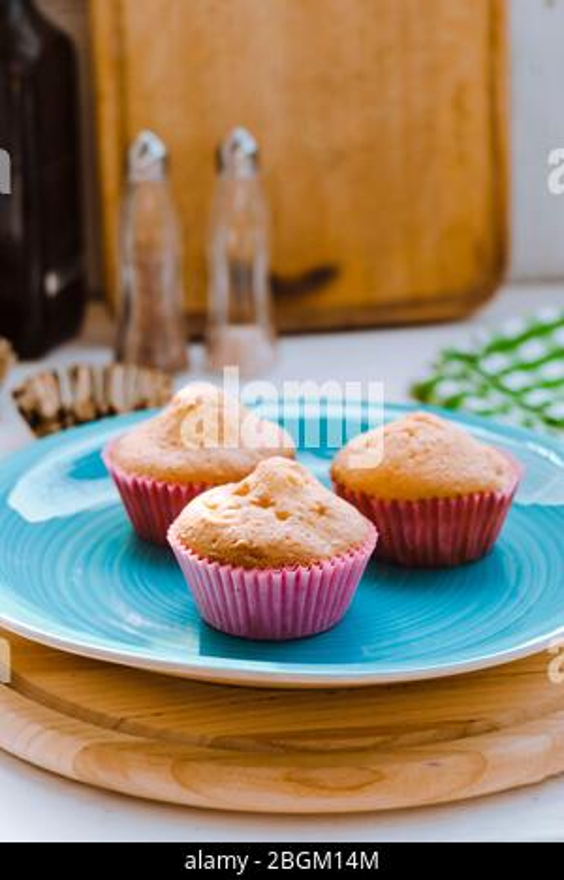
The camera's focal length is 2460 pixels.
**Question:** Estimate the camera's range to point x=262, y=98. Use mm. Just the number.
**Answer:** 1256

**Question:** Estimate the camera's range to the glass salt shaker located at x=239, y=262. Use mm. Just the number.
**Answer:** 1223

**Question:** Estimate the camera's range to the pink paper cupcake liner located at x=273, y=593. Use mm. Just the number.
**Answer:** 824

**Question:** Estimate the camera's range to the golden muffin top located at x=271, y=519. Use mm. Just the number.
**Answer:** 832

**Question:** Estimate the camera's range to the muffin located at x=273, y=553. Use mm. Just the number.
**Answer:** 828

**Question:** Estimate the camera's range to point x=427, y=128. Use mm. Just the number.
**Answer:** 1274

